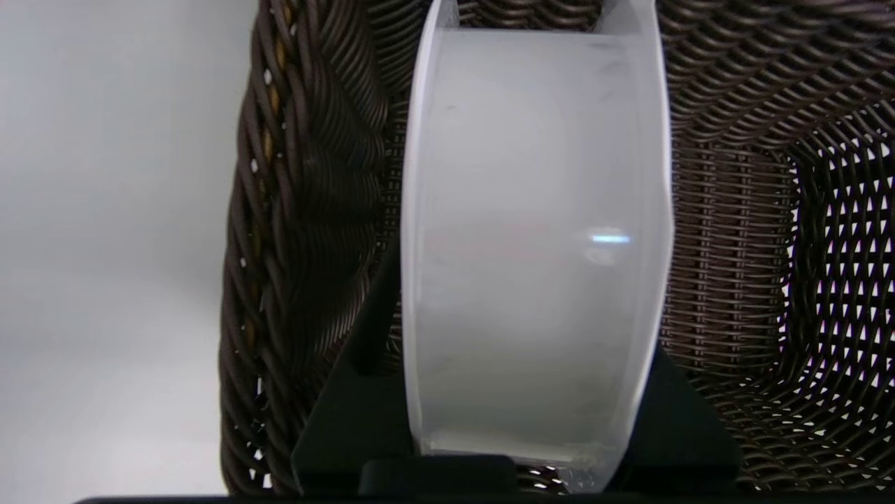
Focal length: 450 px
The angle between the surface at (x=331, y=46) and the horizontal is 73 degrees.
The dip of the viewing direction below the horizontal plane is 79 degrees.
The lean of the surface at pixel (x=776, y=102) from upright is 8 degrees.
